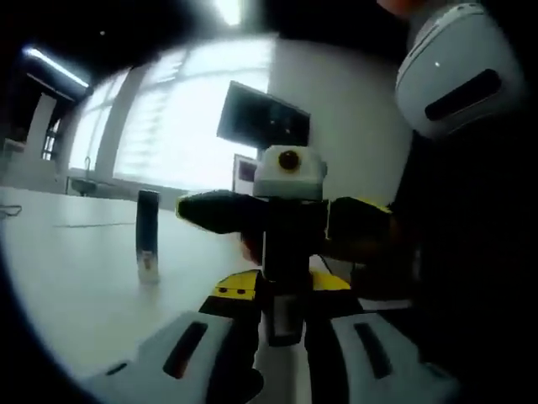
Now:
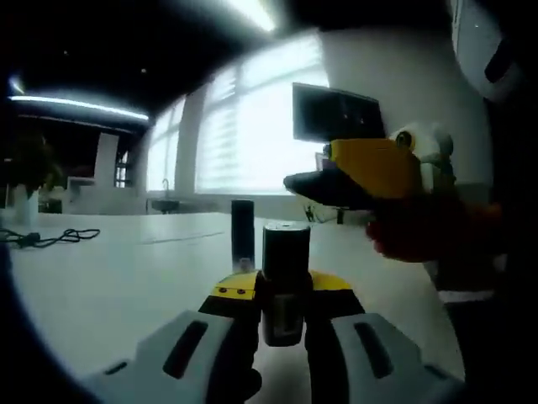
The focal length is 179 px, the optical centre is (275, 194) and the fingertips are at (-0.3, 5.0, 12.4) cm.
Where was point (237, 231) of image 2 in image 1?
[139, 223]
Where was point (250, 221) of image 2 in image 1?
[153, 215]
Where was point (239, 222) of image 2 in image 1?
[142, 215]
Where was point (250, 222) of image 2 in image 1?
[153, 216]
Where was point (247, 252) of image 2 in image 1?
[149, 245]
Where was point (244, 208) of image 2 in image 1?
[148, 200]
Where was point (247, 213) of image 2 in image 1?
[151, 206]
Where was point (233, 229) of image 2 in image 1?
[137, 220]
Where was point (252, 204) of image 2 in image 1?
[157, 197]
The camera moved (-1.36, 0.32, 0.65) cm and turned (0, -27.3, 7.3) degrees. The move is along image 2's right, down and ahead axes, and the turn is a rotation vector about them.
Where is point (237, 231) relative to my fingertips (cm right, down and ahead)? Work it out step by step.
Same point in image 1: (139, 223)
Lens distortion: too large to triangulate
Depth: about 21.8 cm
Right of the camera = (x - centre x) * depth / focal length = (237 - 275) * 21.8 / 179 = -4.6 cm
Down from the camera = (y - centre y) * depth / focal length = (231 - 194) * 21.8 / 179 = 4.5 cm
Offset = (right, down, depth) - fingertips = (-4.6, 4.5, 21.8) - (-0.3, 5.0, 12.4) = (-4.3, -0.5, 9.4) cm
Between the fingers? no
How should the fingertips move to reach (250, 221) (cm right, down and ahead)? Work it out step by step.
Same point in image 1: (153, 215)
Lens distortion: too large to triangulate
Depth: about 22.2 cm
Right of the camera = (x - centre x) * depth / focal length = (250 - 275) * 22.2 / 179 = -3.1 cm
Down from the camera = (y - centre y) * depth / focal length = (221 - 194) * 22.2 / 179 = 3.3 cm
Offset = (right, down, depth) - fingertips = (-3.1, 3.3, 22.2) - (-0.3, 5.0, 12.4) = (-2.8, -1.7, 9.8) cm
Between the fingers? no
